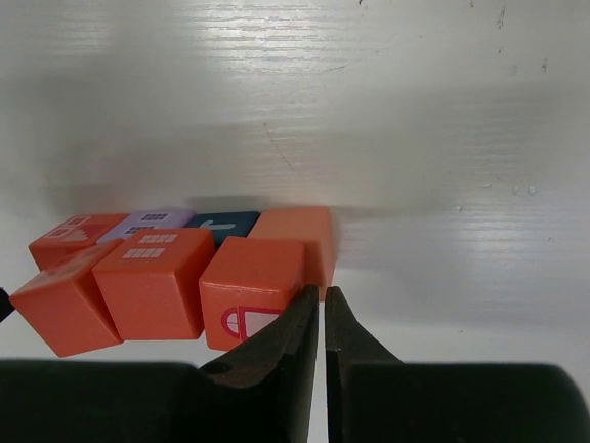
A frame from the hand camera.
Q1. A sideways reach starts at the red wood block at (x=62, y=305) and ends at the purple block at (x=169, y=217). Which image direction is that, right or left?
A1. right

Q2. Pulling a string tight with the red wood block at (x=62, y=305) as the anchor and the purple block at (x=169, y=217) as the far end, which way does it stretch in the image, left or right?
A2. right

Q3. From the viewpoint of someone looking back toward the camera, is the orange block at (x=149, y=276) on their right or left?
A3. right

